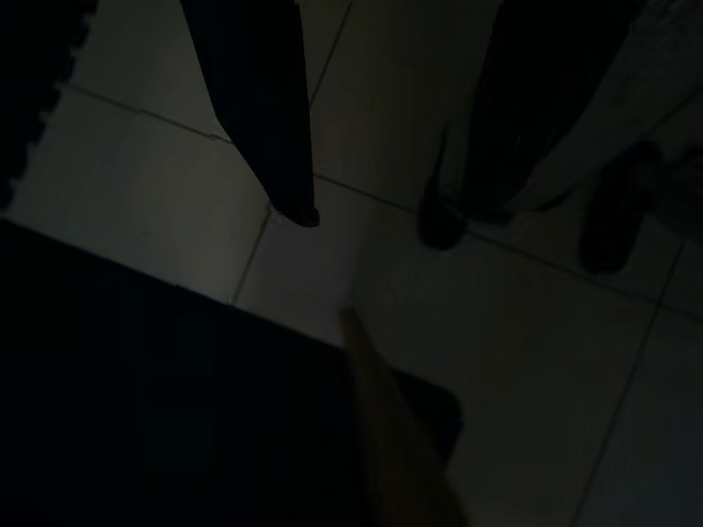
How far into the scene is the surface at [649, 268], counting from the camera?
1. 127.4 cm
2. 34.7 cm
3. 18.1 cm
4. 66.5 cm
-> 4.
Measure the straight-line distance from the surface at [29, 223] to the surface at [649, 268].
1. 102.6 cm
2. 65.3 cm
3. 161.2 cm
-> 1.
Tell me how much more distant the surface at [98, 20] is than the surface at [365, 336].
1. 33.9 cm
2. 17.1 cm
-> 2.
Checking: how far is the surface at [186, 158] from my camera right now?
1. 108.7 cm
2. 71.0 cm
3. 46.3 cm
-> 2.
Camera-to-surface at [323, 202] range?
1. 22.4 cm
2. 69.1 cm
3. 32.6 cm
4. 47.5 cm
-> 2.
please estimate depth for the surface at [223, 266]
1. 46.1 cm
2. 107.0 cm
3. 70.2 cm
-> 3.
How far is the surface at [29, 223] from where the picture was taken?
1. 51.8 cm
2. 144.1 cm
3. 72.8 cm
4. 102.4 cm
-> 3.
